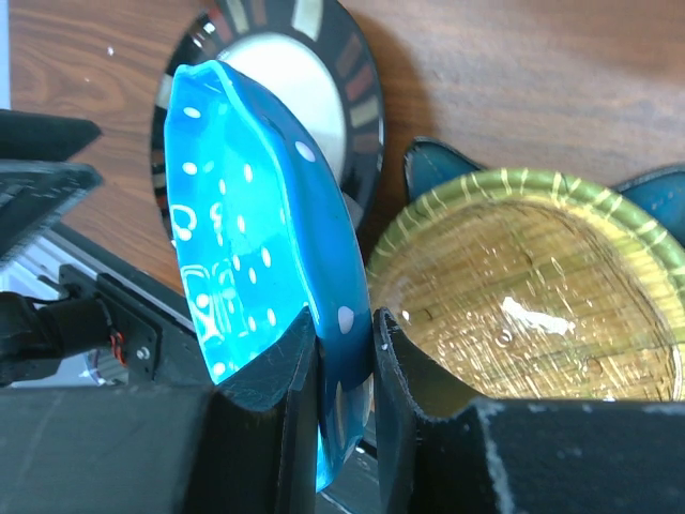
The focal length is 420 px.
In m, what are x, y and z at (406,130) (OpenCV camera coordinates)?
(0.037, -0.090, 0.283)

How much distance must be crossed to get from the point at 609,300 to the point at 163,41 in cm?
41.9

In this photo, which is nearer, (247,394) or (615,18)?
(247,394)

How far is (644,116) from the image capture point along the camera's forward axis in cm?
21.6

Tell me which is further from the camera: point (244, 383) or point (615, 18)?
point (615, 18)

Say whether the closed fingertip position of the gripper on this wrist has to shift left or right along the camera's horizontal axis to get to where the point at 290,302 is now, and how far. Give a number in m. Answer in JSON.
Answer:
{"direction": "left", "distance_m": 0.026}

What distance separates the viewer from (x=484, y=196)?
0.218 metres

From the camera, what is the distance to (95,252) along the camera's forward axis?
1.670ft

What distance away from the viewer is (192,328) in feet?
1.432

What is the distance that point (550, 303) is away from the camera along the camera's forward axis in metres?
0.217

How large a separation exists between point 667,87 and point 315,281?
8.49 inches

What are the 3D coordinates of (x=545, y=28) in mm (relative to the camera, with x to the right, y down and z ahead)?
(108, -131, 231)

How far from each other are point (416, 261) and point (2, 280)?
69.8 centimetres

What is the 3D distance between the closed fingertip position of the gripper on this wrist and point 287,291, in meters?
0.049

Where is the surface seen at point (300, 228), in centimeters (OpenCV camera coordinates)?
(-1.4, -0.9, 11.3)

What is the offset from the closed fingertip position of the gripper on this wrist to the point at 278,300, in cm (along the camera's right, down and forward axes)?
(-3.2, -0.1, 4.7)

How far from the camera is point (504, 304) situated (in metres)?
0.231

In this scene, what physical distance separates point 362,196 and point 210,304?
0.109 meters

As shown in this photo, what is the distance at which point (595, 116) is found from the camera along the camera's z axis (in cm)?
22.6

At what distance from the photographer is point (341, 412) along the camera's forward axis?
124 mm

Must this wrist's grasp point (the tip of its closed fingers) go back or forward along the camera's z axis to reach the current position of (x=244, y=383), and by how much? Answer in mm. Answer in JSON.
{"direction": "back", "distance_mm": 69}

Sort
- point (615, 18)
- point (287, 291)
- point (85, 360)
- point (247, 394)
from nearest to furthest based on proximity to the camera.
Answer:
1. point (247, 394)
2. point (287, 291)
3. point (615, 18)
4. point (85, 360)

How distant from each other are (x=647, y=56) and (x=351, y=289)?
208 mm

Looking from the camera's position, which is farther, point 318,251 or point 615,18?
point 615,18

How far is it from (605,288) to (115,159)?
18.70 inches

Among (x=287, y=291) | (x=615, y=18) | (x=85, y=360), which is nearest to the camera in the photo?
(x=287, y=291)

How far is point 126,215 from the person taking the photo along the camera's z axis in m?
0.463
